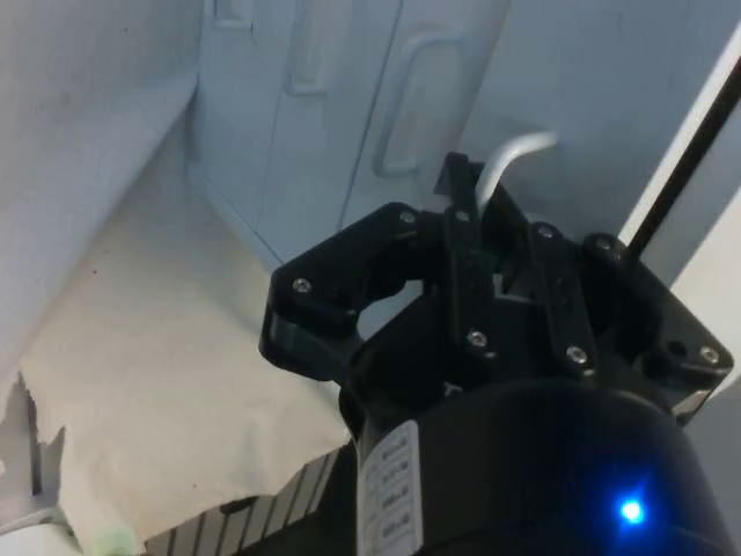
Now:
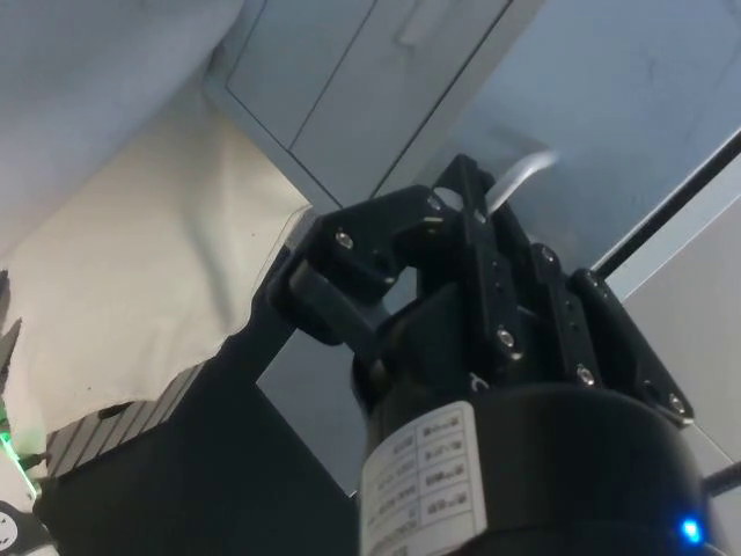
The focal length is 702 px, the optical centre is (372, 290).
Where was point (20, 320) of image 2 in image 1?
[63, 428]
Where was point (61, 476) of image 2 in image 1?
out of view
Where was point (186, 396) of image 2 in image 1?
[329, 486]
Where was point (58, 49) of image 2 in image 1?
out of view
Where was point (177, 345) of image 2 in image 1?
[286, 437]
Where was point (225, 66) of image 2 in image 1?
[197, 150]
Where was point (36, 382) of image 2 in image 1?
[119, 485]
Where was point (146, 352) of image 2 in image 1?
[247, 447]
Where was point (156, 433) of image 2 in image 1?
[303, 525]
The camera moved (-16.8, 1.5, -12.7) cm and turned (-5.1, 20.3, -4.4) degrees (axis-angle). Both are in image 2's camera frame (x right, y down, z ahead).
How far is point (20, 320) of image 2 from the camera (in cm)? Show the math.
Same point in image 1: (63, 428)
Lens distortion: small
With the camera's turn undone = (63, 428) rotated by (5.1, -20.3, 4.4) degrees = (-310, 351)
Parallax in x = -310 − 20 = -330 px
Pixels from centre = -310 − 372 = -682 px
Depth = (focal length × move right − pixels from centre × move ahead) / parallax = (702 × (-16.8) − (-682) × (-12.7)) / (-330) = (-11793.6 − 8661.4) / (-330) = -20455 / (-330) = 62.0 cm
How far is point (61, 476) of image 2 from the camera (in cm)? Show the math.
Same point in image 1: out of view, so can't triangulate
Depth by eye ≈ 103.6 cm
